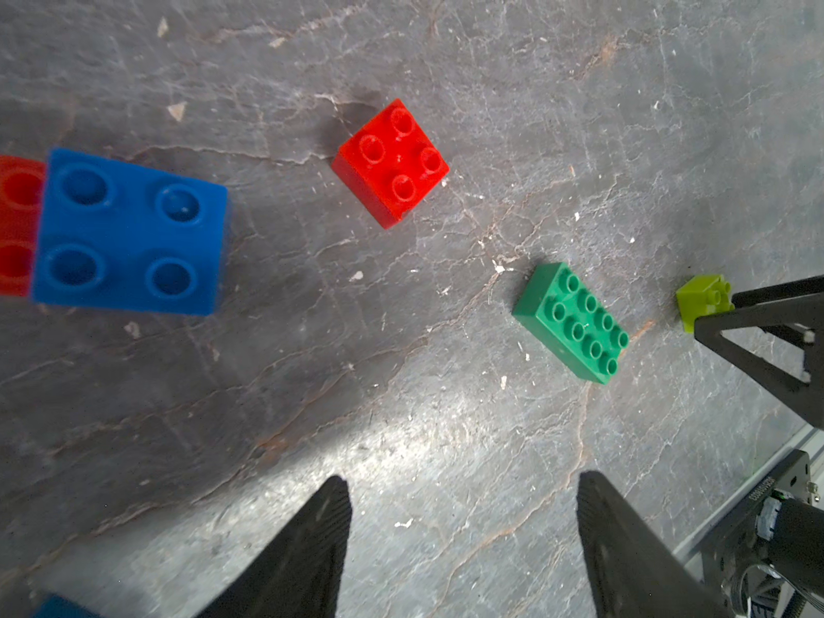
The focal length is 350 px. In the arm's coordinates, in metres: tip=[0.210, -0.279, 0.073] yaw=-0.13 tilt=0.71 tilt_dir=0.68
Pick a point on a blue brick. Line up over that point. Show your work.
Blue brick: at (130, 234)
Where the gripper would land: (388, 428)
Gap right in the picture ≈ -0.074 m
Gap up in the picture ≈ 0.065 m
Picture right, in the arm's axes = (cos(yaw), sin(yaw)) = (cos(-0.13), sin(-0.13)) = (0.992, -0.130)
Picture up, in the arm's axes = (-sin(yaw), cos(yaw)) = (0.130, 0.992)
Move = gap right * picture right + gap up * picture up = -0.074 * (0.992, -0.130) + 0.065 * (0.130, 0.992) = (-0.065, 0.074) m
New position = tip + move = (0.210, -0.279) + (-0.065, 0.074) = (0.145, -0.205) m
Distance to move = sqrt((-0.065)^2 + 0.074^2) = 0.098 m
Lined up before moving (within 0.02 m)? 0.098 >= 0.02, so no
